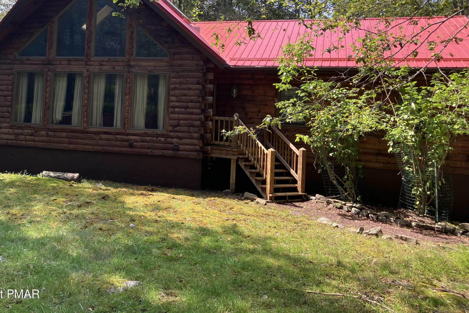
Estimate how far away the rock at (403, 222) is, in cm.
831.2
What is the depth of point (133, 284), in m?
4.328
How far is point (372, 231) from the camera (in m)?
7.311
